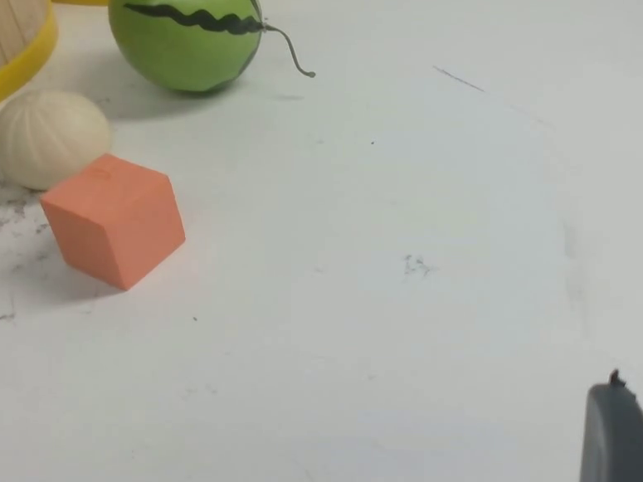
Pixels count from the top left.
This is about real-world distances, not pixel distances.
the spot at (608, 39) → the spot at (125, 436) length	33.6 centimeters
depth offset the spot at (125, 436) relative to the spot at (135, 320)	-3.9 centimeters
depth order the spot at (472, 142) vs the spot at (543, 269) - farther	the spot at (472, 142)
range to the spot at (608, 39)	42.3 centimeters
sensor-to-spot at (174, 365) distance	27.7 centimeters
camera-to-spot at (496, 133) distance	36.4 centimeters
